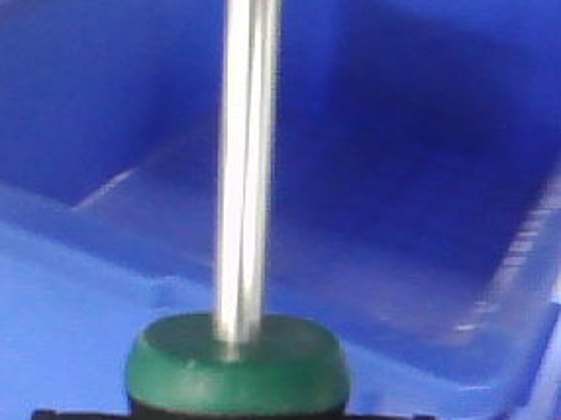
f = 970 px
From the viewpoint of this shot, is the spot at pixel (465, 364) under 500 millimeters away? Yep.
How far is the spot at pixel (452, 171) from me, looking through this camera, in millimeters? 748 millimeters.
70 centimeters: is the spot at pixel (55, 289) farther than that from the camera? Nope.
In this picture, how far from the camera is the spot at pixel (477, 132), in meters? 0.764 meters.
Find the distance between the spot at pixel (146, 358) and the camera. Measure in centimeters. 11.1 centimeters.
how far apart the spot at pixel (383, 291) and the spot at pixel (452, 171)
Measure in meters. 0.160 meters.
